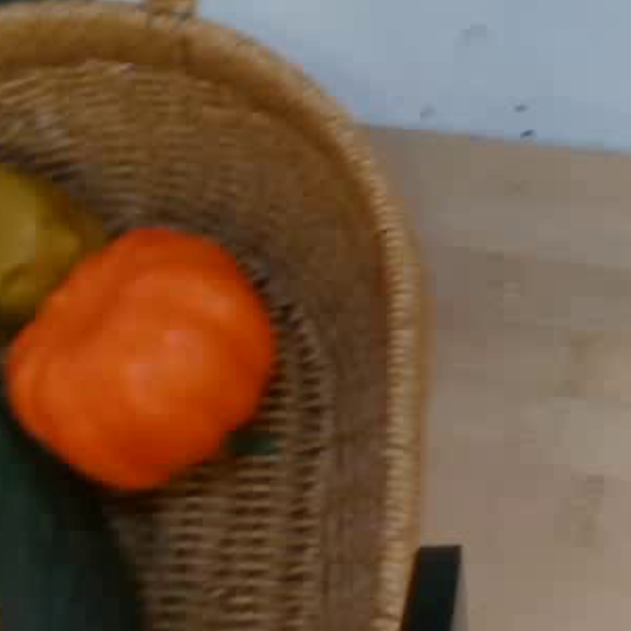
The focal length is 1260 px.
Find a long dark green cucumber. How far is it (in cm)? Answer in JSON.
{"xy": [40, 540], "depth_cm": 36.6}
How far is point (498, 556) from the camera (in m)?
0.40
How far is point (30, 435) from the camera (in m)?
0.39
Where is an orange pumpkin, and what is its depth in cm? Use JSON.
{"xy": [143, 358], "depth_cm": 35.9}
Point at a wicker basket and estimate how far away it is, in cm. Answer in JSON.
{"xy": [274, 556], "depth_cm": 40.0}
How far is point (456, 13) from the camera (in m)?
0.50
